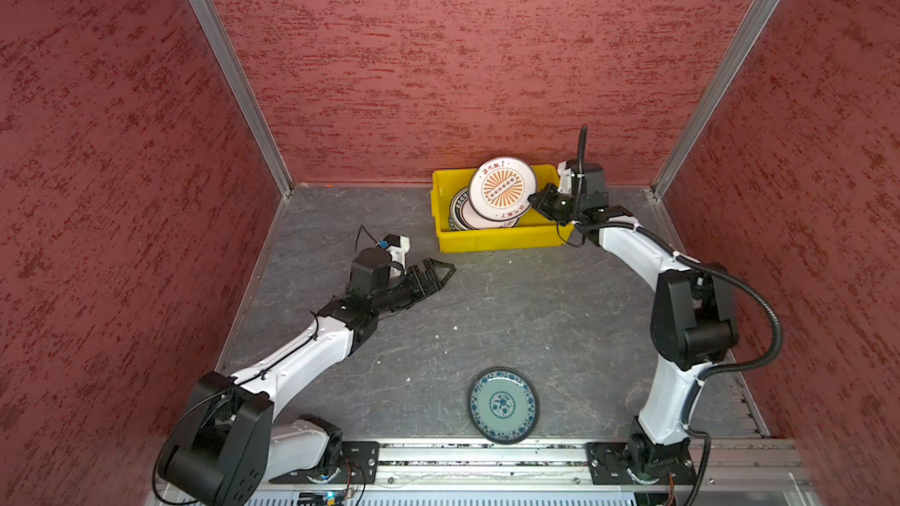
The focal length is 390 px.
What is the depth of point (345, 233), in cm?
112.7
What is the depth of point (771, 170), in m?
0.85
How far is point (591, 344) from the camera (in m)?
0.92
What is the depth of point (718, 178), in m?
1.02
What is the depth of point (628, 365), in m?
0.89
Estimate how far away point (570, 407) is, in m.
0.83
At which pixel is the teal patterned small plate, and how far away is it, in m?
(504, 402), 0.827 m
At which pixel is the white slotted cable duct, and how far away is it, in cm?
(620, 504), 71.6 cm
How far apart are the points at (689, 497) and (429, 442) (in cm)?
48.6
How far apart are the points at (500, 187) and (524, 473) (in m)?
0.63
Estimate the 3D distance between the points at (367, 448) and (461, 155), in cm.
79.9
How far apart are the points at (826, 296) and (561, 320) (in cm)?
49.5
